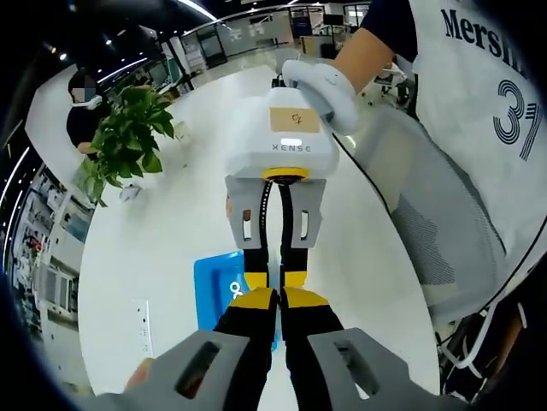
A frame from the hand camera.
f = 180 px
* **depth at the point at (302, 95):** 88 mm.
* **range the point at (255, 218) to the point at (220, 151):** 458 mm.
* **depth at the point at (352, 177):** 379 mm.
* **dist the point at (280, 85) to the point at (302, 95):** 36 mm.
